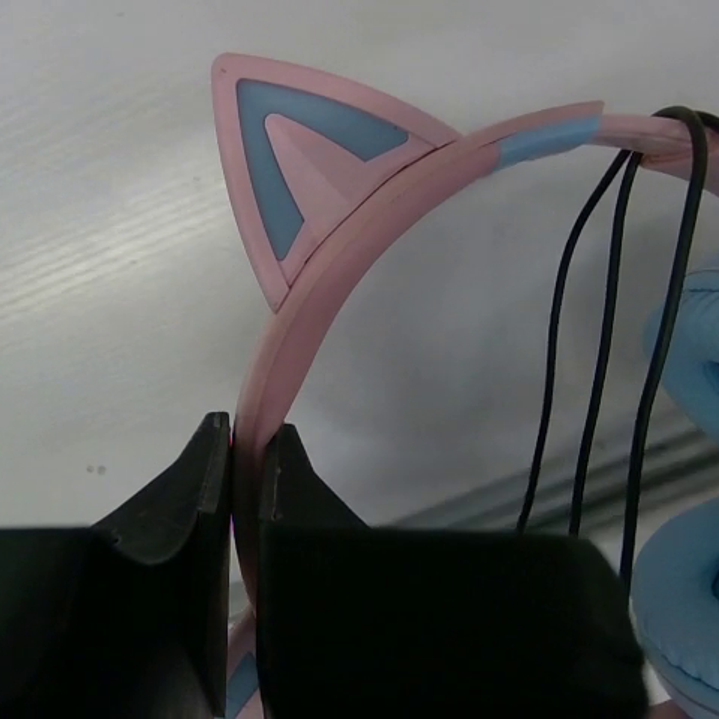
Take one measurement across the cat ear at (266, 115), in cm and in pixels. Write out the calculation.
True size ≈ 4.0 cm
Opposite edges: (216, 62), (353, 208)
Size in pixels = √((353 - 216)² + (208 - 62)²) = 200 px
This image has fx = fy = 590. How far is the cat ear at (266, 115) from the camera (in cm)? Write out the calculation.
Distance from the camera = focal length · true size / size in pixels = 590 · 4.0 / 200 = 11.8 cm
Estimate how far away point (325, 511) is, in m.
0.085
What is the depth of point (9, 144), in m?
0.248
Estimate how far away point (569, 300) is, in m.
0.268
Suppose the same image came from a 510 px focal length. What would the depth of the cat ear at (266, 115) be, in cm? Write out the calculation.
Distance from the camera = focal length · true size / size in pixels = 510 · 4.0 / 200 = 10.2 cm
